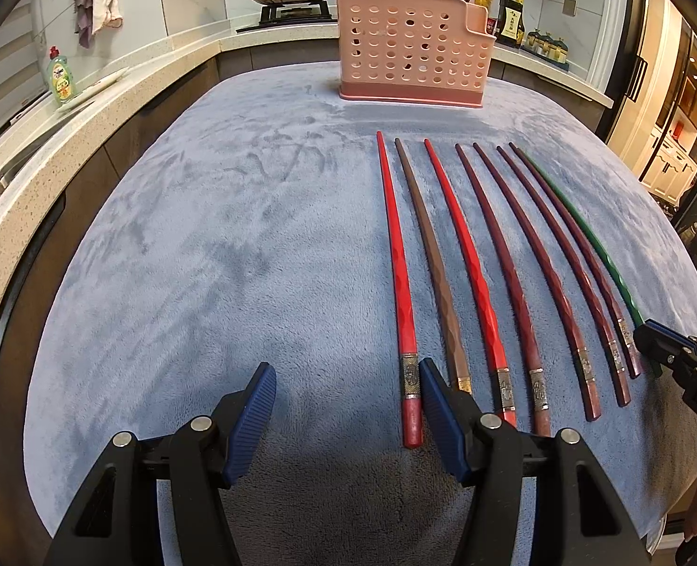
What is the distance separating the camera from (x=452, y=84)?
0.27 m

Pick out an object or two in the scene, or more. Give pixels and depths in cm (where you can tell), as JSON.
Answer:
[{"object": "stone counter", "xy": [84, 126]}, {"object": "dish soap bottle", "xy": [62, 77]}, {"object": "bright red chopstick", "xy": [402, 286], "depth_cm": 14.0}, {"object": "grey-blue cloth", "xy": [202, 266], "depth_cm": 15.1}, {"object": "brown chopstick", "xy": [436, 276], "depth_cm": 14.4}, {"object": "pink perforated holder", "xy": [413, 50], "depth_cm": 23.8}]

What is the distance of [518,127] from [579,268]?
0.740 ft

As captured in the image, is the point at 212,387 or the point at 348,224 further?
the point at 348,224

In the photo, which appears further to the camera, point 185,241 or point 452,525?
point 185,241

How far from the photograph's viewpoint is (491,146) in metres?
0.23

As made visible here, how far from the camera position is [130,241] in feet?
0.54

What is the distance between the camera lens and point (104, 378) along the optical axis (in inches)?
4.32

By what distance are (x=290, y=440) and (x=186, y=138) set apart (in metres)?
0.31

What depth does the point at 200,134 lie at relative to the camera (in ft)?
0.84

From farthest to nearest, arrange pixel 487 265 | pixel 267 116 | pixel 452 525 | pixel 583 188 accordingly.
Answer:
pixel 267 116 > pixel 583 188 > pixel 487 265 > pixel 452 525

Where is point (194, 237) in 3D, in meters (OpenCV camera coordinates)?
(-0.098, -0.030, 0.165)

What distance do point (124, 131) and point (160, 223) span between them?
26.4 centimetres

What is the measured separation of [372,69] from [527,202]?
22.2 centimetres

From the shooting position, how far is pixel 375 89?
0.926ft

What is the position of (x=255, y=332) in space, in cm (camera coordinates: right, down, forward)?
(-4.3, 2.3, 12.9)

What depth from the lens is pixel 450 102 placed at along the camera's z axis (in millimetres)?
290

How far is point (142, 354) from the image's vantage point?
0.12 metres
